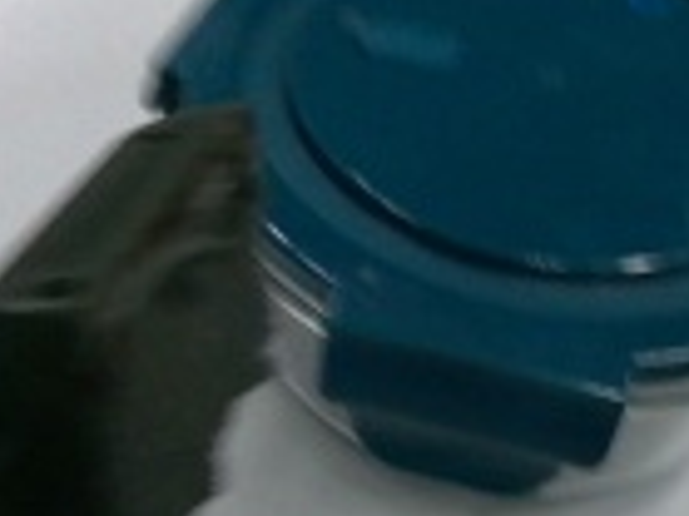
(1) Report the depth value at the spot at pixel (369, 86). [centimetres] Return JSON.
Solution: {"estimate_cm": 21.2}
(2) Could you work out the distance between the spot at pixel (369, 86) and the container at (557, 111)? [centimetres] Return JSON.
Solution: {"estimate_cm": 3.8}
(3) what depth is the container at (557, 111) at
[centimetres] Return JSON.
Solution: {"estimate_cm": 21.2}
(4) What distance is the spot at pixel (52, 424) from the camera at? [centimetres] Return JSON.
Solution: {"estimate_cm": 7.6}
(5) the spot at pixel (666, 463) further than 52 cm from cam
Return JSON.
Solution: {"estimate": false}
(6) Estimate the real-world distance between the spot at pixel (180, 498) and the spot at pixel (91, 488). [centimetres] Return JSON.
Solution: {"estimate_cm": 1.1}
